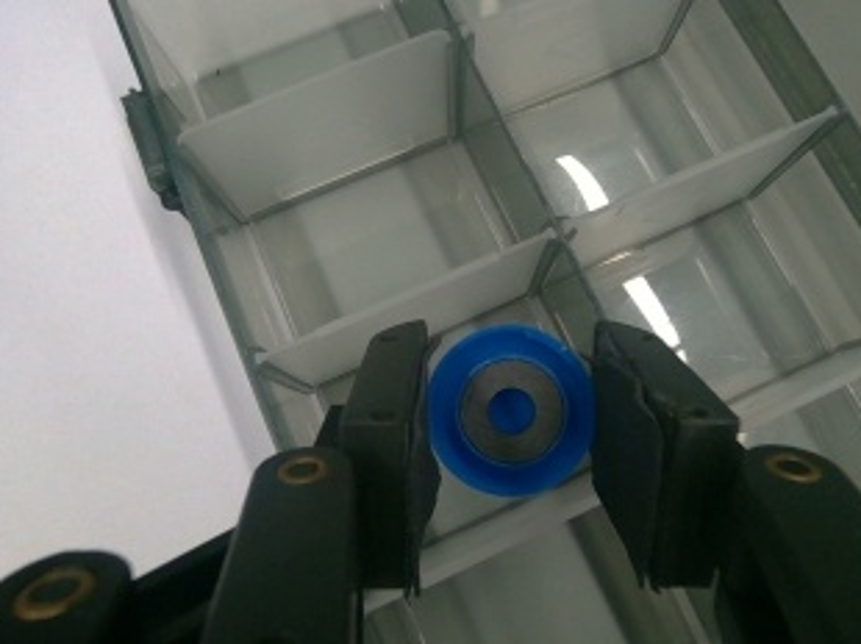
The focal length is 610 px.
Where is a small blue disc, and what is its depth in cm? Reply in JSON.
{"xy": [509, 398], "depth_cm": 9.1}
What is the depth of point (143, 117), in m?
0.130
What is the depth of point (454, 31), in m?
0.125
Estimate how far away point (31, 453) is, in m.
0.149
